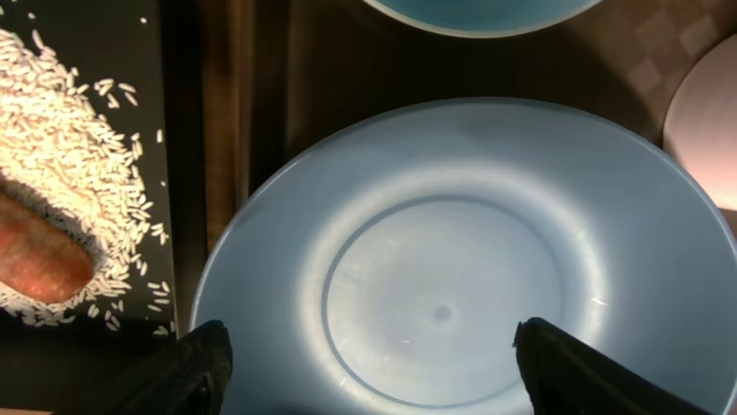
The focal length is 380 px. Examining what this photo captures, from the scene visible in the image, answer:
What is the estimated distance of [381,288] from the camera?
0.591ft

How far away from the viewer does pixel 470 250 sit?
0.174 metres

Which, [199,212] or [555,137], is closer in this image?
[555,137]

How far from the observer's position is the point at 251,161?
0.539 ft

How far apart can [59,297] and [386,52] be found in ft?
0.573

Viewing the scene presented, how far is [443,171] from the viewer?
162mm

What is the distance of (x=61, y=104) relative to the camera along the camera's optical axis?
156 mm

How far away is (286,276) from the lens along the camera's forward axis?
0.555 ft

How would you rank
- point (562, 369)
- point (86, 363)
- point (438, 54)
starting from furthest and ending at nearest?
point (86, 363) → point (438, 54) → point (562, 369)

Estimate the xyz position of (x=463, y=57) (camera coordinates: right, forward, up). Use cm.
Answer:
(3.7, 15.1, 6.1)

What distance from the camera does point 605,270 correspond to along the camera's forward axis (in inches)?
6.65

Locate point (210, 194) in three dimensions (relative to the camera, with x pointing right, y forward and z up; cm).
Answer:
(-7.3, 16.8, 0.6)

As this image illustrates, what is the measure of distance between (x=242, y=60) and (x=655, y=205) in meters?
0.168

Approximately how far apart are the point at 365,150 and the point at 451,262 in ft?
0.237

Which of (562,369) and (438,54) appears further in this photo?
(438,54)

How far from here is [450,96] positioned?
6.11 inches

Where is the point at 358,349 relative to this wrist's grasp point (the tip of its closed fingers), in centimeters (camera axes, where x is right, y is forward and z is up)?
(-0.6, 9.2, -3.7)

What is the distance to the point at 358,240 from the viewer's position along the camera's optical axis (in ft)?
0.569

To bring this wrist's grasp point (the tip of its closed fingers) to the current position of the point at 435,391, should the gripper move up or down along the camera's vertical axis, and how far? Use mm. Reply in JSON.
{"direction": "down", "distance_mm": 62}

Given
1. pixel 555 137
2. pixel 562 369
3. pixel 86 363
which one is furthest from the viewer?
pixel 86 363

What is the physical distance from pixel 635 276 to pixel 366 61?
14.7 cm

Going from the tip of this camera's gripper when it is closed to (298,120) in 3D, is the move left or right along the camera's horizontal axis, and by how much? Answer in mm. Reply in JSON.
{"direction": "left", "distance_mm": 30}

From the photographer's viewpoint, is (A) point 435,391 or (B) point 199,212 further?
(A) point 435,391

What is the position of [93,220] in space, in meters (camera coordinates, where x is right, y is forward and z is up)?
(-0.127, 0.169, -0.006)

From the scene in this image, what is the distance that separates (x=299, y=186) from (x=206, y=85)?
0.064 meters

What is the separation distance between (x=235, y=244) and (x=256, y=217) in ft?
0.039

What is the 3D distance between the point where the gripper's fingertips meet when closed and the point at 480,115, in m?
0.077
